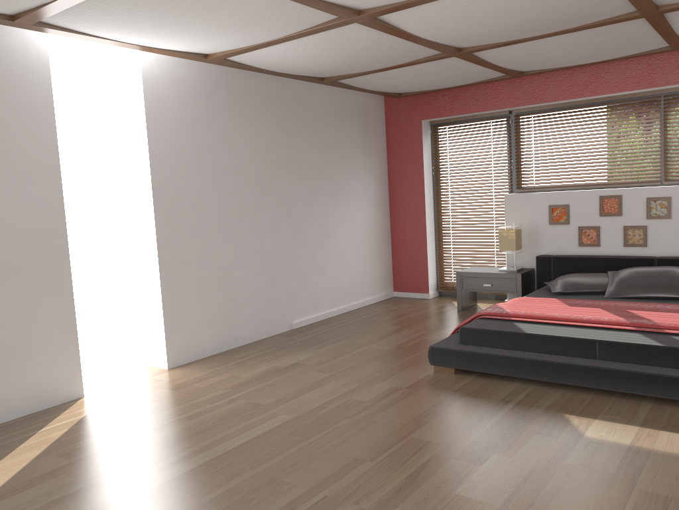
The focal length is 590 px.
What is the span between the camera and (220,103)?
5.05 meters

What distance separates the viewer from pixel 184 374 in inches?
177

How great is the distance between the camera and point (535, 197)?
19.9ft

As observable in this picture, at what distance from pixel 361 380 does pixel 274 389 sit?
1.99 feet

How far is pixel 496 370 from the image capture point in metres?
3.89

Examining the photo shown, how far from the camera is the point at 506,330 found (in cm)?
401

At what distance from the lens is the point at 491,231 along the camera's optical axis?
265 inches

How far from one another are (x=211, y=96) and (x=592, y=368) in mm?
3592

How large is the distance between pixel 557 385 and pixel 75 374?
10.6ft

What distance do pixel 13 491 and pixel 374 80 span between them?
14.3 ft

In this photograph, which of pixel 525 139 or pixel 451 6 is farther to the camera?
pixel 525 139

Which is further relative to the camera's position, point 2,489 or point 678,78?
point 678,78

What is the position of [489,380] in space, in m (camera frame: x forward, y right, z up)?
(3.94, 1.01, -0.84)

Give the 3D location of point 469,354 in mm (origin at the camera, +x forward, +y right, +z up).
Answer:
(3996, 881, -678)

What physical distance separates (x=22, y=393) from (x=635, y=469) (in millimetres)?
3534

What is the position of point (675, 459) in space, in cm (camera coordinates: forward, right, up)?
(268, 153, -93)

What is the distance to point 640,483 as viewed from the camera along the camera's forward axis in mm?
2500

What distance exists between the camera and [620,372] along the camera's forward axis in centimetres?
343

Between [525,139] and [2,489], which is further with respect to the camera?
[525,139]

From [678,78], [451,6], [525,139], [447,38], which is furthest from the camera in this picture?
[525,139]

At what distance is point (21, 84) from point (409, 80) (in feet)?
10.8

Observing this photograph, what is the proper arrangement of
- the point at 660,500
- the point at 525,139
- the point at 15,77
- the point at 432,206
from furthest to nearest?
1. the point at 432,206
2. the point at 525,139
3. the point at 15,77
4. the point at 660,500

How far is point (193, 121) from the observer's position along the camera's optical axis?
482cm
